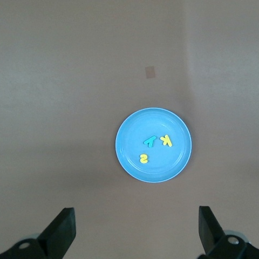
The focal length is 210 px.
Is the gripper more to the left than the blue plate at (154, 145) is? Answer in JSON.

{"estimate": true}

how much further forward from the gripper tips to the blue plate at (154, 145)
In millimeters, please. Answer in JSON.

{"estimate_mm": 398}

